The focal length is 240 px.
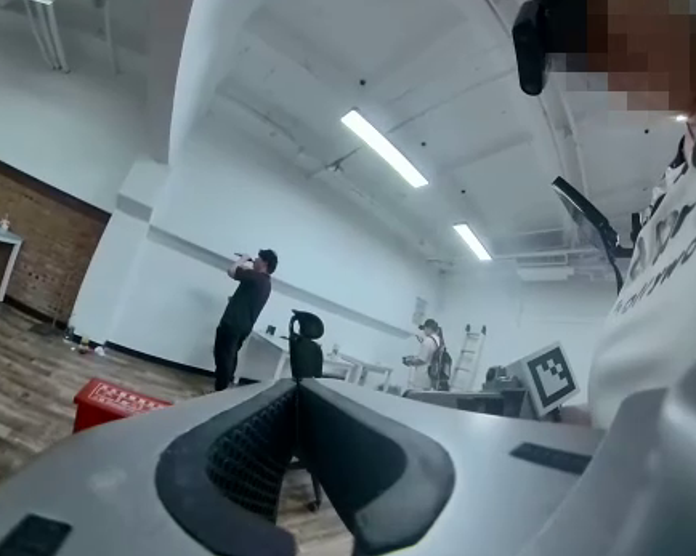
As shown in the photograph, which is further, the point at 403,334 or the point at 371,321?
the point at 403,334

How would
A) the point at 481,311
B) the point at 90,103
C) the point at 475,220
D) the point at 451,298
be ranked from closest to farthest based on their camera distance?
the point at 90,103
the point at 475,220
the point at 481,311
the point at 451,298

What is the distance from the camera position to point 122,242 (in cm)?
178.0

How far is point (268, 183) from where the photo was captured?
9.643ft

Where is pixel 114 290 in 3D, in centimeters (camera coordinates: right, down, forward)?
(-229.4, 17.0, 173.4)

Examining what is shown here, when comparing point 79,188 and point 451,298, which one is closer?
point 79,188

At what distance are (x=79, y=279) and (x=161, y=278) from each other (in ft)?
3.036

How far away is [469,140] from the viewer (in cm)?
251.5

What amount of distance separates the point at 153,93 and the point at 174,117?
0.282m

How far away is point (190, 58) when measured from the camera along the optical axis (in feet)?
3.052

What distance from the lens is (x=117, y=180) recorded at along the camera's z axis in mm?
1744

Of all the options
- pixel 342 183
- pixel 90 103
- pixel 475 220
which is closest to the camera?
pixel 90 103

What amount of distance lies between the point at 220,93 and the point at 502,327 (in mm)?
5798

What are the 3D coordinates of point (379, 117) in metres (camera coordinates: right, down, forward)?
(0.419, -1.786, 2.458)

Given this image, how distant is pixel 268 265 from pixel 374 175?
2103 millimetres

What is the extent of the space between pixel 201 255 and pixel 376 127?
234.7 centimetres

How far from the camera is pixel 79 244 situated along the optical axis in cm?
156.3

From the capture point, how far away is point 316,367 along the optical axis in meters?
1.217

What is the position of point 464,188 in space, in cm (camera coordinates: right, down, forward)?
(167.9, -123.1, 327.7)

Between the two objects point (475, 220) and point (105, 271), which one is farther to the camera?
point (475, 220)

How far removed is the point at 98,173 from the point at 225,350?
2.376m

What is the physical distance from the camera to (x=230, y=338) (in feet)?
6.862

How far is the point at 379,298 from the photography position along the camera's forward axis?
433.6 cm
